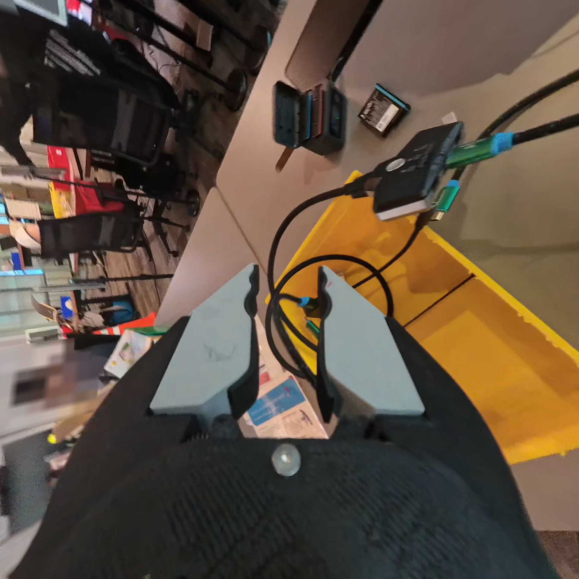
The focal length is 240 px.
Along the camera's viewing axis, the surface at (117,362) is 956 millimeters out.
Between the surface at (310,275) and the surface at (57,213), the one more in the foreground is the surface at (310,275).
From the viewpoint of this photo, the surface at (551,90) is 217 millimeters away.
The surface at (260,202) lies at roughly 498 millimeters from the camera.
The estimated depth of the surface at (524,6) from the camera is 223 millimeters.
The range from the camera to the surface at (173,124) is 1816 millimeters.
